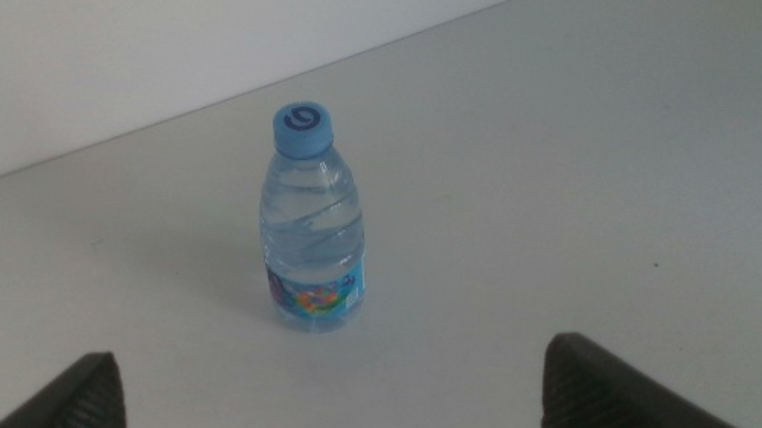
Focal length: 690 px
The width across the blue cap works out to 29 mm.
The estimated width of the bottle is 61 mm.
